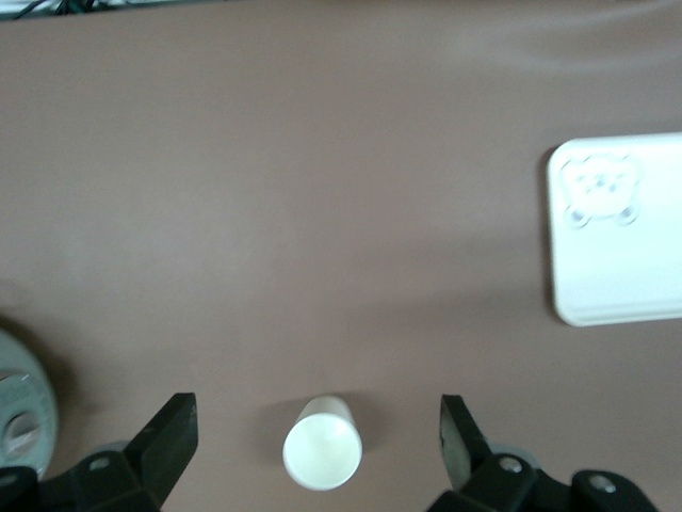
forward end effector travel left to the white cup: 24.2 cm
